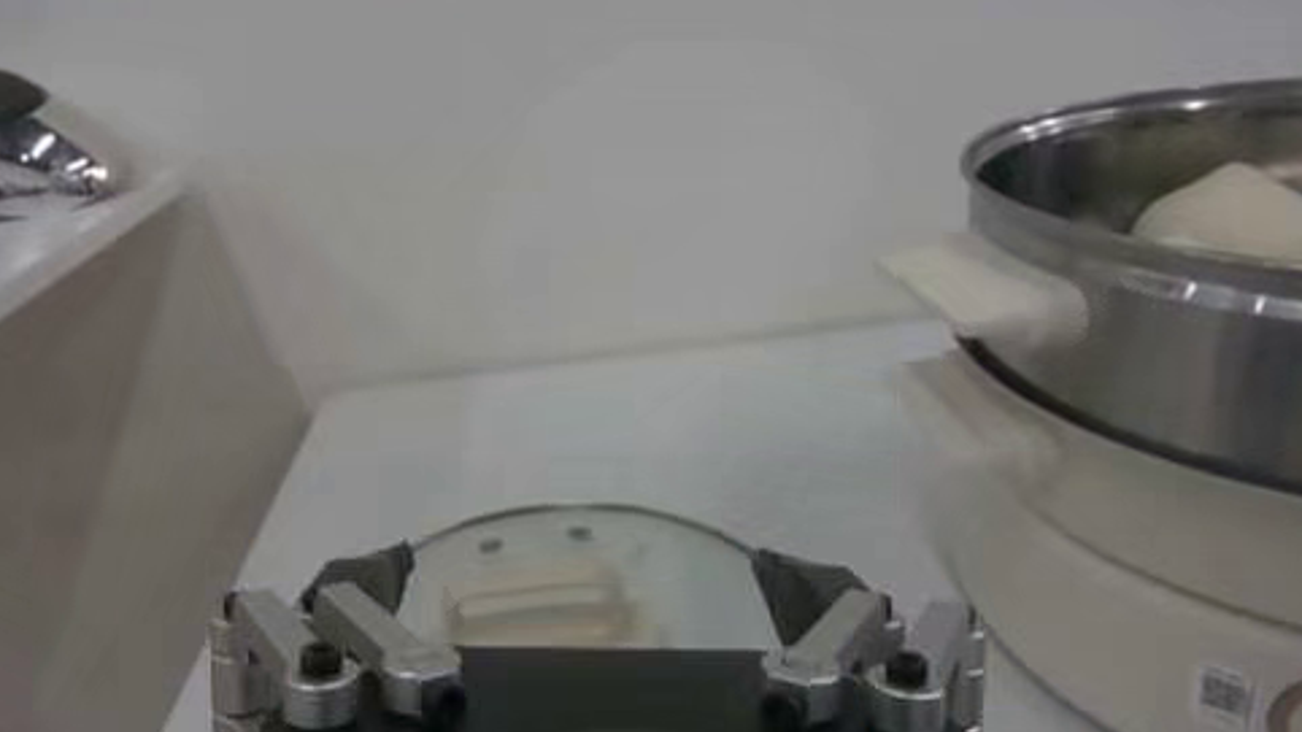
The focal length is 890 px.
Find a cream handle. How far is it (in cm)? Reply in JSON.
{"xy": [1003, 303], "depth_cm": 31.6}
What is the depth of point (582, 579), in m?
0.417
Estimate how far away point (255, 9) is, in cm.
65.1
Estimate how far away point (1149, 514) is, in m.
0.315
